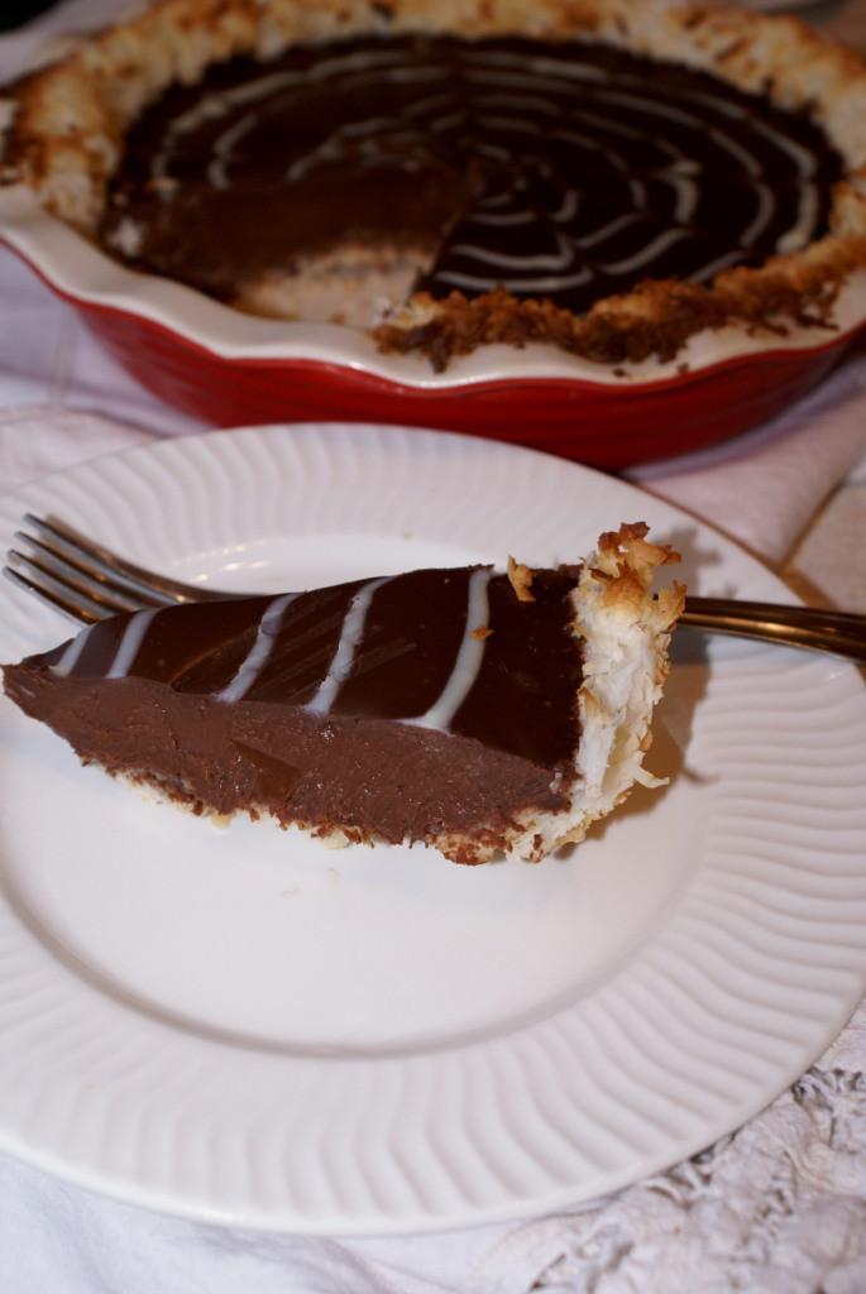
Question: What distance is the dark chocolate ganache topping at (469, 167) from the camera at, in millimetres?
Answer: approx. 556 millimetres

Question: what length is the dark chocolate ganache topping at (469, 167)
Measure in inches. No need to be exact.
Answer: approx. 9 inches

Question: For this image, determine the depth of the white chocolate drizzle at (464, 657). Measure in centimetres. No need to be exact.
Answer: approx. 36 centimetres

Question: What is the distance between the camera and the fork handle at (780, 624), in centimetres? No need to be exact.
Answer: approx. 40 centimetres

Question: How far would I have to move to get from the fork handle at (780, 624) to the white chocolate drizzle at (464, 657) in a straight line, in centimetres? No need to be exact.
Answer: approx. 8 centimetres

